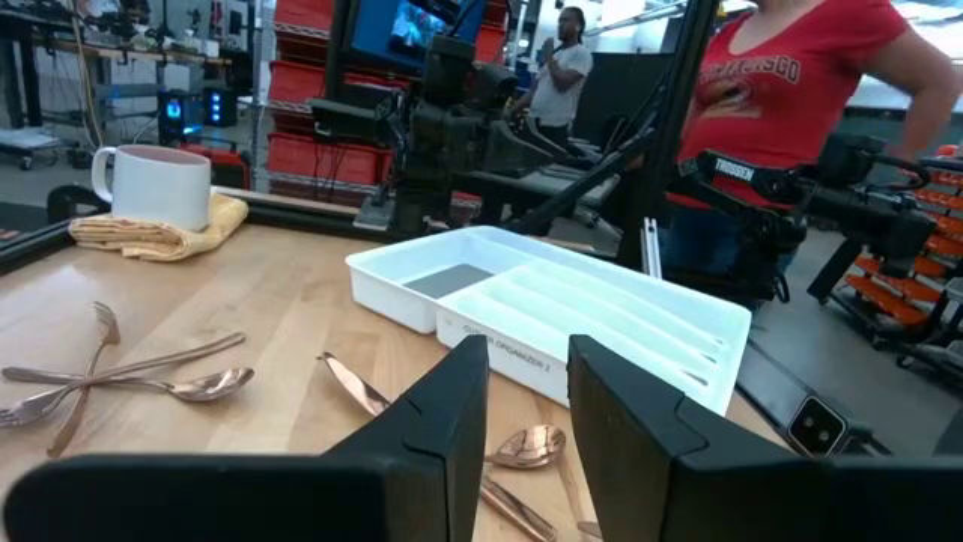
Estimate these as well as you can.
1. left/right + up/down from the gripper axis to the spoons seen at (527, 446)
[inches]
0.8 inches right / 7.3 inches down
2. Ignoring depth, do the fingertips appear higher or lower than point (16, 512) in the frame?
Higher
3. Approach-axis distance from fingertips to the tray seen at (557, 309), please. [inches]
16.2 inches
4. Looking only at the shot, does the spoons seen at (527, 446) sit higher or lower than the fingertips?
Lower
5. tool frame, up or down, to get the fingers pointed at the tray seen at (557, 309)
Down
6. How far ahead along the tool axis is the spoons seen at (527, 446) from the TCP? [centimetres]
20.0 centimetres
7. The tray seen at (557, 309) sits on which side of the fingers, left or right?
Right
